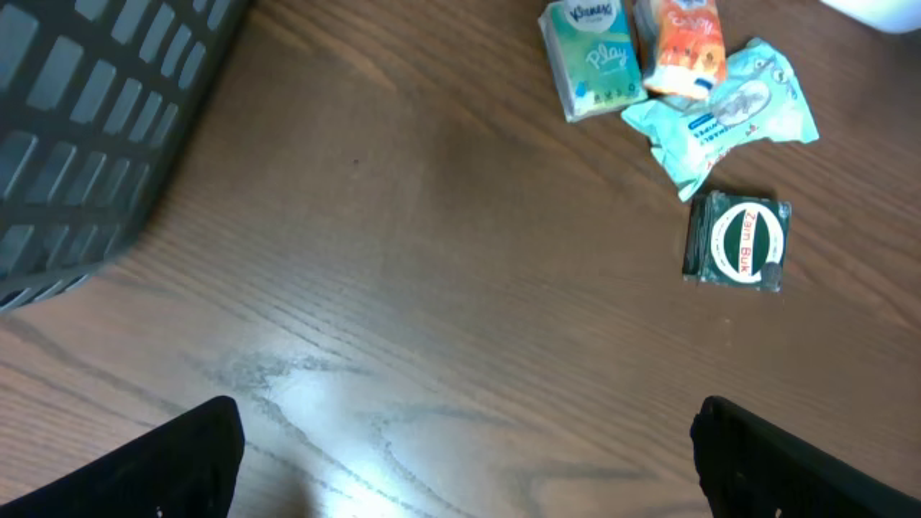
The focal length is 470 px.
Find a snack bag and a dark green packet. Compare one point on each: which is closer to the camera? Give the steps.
Snack bag: at (679, 29), depth: about 28.8 cm
Dark green packet: at (740, 223), depth: about 32.2 cm
Comparison: 28.8 < 32.2
Closer: snack bag
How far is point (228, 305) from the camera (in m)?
0.305
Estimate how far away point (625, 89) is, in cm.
29.9
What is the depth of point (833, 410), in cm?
36.2
